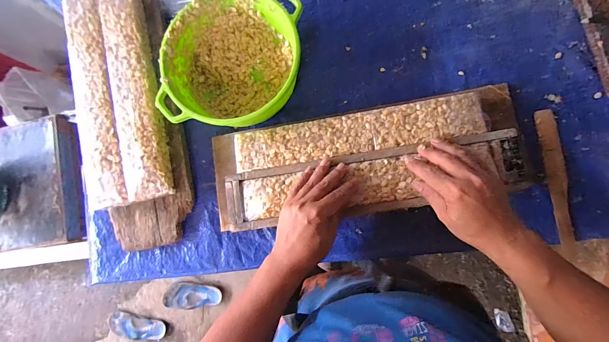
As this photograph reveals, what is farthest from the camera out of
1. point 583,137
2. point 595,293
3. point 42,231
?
point 42,231

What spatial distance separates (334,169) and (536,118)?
32.3cm

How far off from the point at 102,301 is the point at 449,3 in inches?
69.42

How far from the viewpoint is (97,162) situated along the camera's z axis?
18.67 inches

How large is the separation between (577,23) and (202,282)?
150.8 centimetres

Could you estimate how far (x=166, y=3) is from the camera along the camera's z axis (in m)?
0.541

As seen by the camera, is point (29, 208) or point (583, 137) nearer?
point (583, 137)

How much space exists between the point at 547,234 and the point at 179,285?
141.8 cm

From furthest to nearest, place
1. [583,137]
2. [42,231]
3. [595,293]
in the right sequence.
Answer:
[42,231] > [583,137] > [595,293]

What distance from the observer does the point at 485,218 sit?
0.339 m

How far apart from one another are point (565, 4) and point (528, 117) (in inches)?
7.51

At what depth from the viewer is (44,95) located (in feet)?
3.392

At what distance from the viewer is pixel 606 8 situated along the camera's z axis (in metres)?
0.436

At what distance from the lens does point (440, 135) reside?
1.399 feet

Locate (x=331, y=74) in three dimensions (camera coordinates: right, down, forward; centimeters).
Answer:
(4.7, -16.6, 51.2)

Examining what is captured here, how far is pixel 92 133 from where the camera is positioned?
47.9 cm

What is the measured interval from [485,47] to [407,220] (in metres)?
0.306

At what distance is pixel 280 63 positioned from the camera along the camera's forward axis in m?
0.511

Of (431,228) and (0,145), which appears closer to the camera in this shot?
(431,228)

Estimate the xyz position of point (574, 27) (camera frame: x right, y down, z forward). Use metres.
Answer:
(0.414, -0.219, 0.454)

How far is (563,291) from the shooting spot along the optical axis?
0.307 meters

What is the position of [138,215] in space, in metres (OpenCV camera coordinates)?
(-0.279, 0.074, 0.503)
